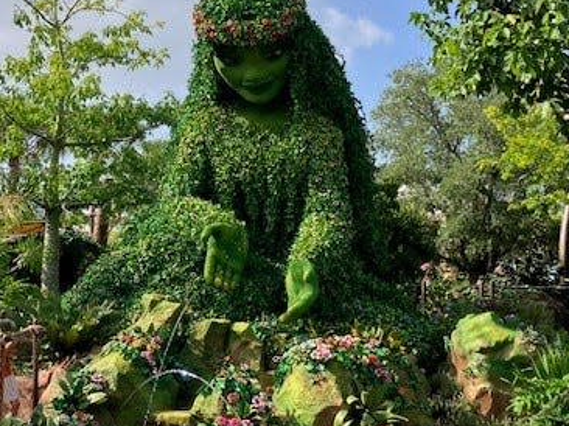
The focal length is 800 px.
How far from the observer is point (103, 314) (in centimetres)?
802

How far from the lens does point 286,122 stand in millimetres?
8214

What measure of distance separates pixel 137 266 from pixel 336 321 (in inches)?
79.1

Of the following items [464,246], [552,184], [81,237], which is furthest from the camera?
[464,246]

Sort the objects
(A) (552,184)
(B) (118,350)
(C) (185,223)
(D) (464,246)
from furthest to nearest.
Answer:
(D) (464,246), (A) (552,184), (C) (185,223), (B) (118,350)

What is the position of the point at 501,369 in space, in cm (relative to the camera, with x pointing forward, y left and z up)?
(663, -176, -127)

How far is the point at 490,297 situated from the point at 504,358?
298 centimetres

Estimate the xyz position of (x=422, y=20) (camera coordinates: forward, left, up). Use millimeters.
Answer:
(9514, -1618, 2266)

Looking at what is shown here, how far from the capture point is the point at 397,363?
663 centimetres

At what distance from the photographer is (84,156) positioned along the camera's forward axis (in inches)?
411

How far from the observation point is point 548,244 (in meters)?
17.9

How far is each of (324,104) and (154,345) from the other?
3.29 metres

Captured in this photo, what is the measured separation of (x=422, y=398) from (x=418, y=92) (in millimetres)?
17799

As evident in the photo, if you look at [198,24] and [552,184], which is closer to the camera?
[198,24]

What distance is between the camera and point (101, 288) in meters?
8.00

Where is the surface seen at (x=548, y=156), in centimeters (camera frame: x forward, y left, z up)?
(1534, -496, 107)

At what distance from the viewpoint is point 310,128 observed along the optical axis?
319 inches

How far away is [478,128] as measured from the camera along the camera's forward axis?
21513 millimetres

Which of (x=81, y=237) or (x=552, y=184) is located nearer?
(x=81, y=237)

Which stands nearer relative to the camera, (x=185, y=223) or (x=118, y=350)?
(x=118, y=350)

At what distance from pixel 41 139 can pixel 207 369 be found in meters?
4.86

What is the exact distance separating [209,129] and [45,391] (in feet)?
10.1

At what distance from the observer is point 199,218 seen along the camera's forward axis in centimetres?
762
